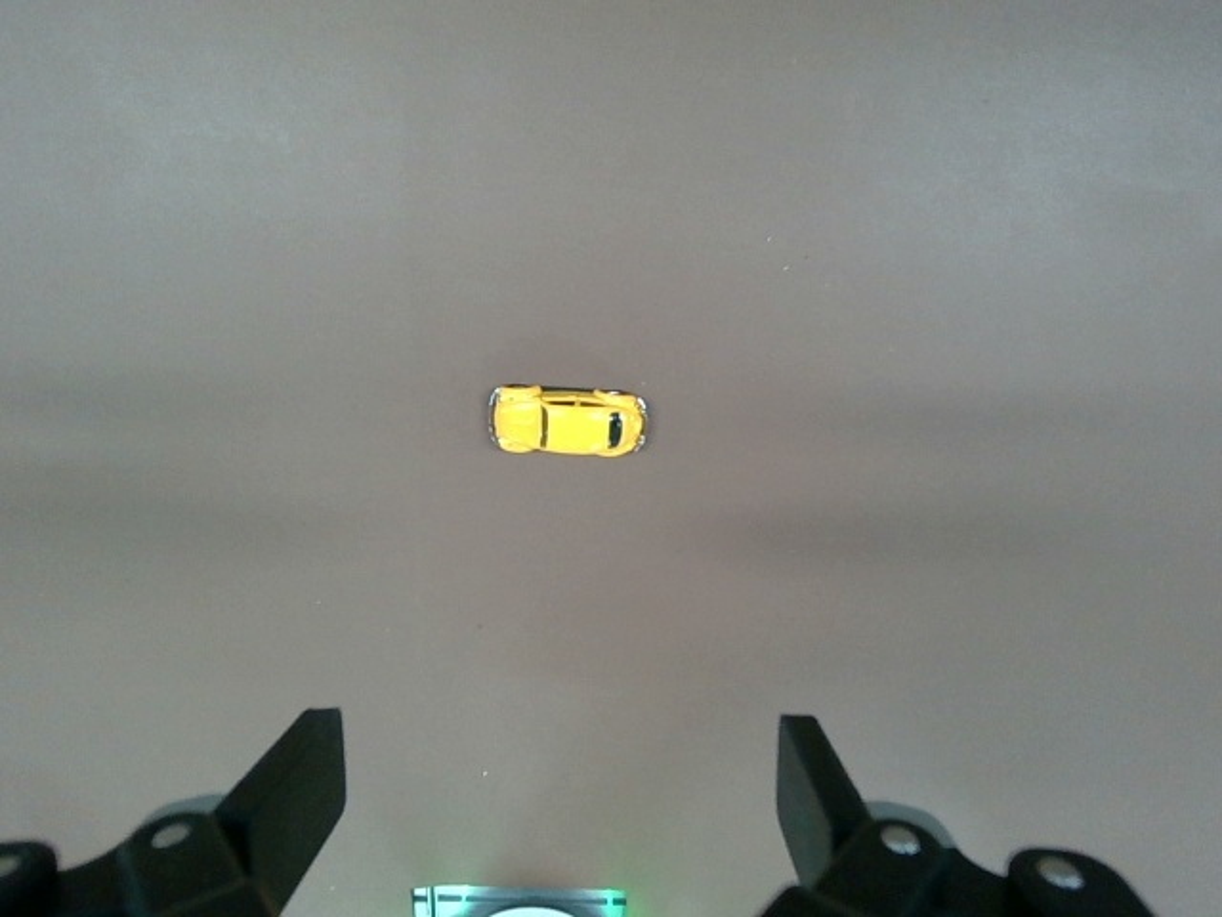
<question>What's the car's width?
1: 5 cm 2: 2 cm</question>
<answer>1</answer>
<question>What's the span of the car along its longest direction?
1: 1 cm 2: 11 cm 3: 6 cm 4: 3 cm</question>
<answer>2</answer>
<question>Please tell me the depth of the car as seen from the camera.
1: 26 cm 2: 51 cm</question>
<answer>2</answer>
